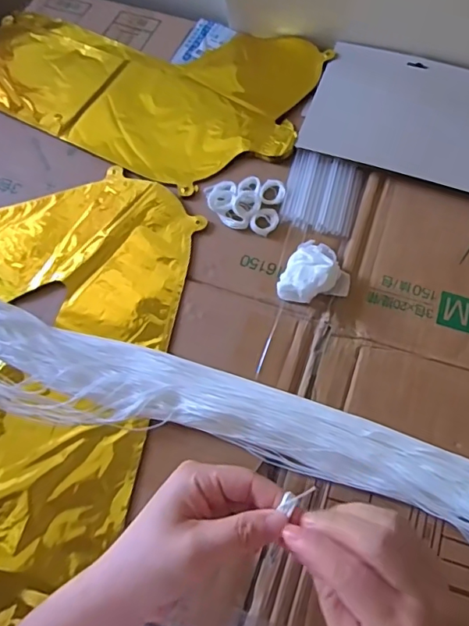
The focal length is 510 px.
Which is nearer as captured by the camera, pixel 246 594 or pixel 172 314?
pixel 246 594

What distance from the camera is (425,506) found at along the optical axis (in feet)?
1.256

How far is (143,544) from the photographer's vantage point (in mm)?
308

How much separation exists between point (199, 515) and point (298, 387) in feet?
0.504

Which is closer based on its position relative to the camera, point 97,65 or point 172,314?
point 172,314

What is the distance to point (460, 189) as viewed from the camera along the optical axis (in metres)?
0.473

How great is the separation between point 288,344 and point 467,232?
20.7cm

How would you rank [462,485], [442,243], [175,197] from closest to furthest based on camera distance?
[462,485] → [442,243] → [175,197]

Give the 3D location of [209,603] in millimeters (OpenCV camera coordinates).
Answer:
(-13, 205, 399)

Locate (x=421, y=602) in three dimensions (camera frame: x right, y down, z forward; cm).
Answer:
(9.4, 14.0, 25.6)

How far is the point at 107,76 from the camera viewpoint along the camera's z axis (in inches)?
22.82

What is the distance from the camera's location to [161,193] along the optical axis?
20.04 inches

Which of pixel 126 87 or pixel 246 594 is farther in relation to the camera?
pixel 126 87

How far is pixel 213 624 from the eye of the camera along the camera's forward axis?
15.62 inches

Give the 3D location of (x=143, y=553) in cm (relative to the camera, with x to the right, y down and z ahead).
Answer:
(-4.6, 12.8, 30.5)

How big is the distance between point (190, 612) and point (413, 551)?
0.646 feet

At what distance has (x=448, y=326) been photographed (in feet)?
1.417

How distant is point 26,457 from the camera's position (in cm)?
44.6

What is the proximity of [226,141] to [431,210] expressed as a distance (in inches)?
8.81

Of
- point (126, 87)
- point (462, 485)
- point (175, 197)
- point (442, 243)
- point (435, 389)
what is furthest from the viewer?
point (126, 87)

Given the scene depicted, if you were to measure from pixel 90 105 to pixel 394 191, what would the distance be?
34.5cm

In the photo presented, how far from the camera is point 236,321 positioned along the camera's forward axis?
0.461 metres

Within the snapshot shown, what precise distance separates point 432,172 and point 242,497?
35.7 centimetres
